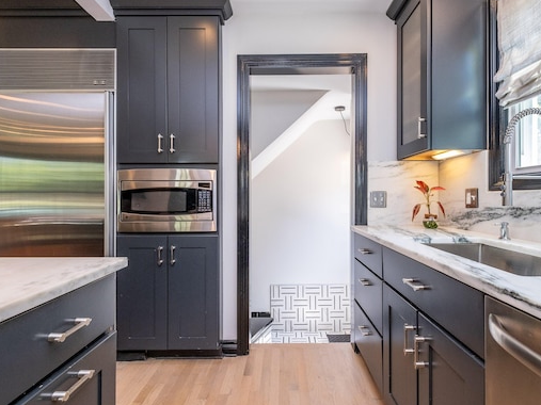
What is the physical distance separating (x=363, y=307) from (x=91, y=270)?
166cm

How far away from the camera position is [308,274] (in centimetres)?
486

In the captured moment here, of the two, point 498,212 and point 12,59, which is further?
point 12,59

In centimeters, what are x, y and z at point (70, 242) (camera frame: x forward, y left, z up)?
(234, 129, -26)

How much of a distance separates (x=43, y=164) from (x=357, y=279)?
220 centimetres

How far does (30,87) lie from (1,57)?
0.94 ft

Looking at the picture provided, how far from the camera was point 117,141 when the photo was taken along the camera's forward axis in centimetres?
237

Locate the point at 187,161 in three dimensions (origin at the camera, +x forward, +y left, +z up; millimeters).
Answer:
(2365, 555, 277)

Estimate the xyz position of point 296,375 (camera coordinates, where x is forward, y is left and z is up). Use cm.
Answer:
(217, -16, -106)

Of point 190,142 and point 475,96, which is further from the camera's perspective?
point 190,142

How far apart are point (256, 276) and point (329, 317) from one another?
113 cm

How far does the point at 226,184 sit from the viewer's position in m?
2.51

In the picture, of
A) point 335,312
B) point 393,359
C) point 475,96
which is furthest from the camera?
point 335,312

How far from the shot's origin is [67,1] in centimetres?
229

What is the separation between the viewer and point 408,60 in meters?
2.21

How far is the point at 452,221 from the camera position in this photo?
7.47 feet

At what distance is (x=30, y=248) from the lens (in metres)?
2.34

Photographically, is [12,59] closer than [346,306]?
Yes

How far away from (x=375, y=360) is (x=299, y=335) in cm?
301

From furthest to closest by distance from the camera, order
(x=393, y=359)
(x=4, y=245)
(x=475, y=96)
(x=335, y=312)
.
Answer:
1. (x=335, y=312)
2. (x=4, y=245)
3. (x=475, y=96)
4. (x=393, y=359)

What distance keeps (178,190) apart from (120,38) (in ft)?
3.58

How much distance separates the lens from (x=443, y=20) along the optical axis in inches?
72.9

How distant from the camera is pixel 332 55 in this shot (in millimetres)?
2477
